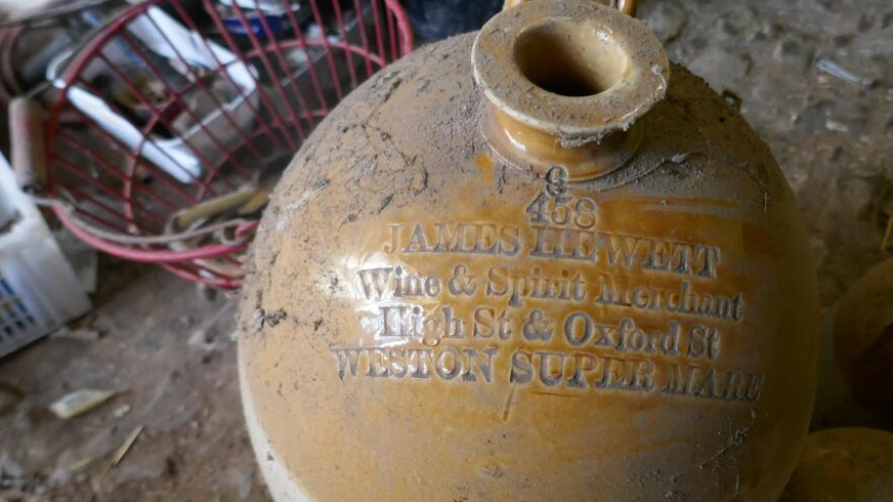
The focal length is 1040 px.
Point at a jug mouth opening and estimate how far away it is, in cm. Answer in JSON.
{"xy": [566, 83], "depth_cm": 44.3}
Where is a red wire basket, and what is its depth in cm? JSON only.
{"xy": [210, 105], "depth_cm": 94.2}
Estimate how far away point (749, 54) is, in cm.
101.6
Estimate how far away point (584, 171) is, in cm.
43.0
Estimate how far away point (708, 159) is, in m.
0.459
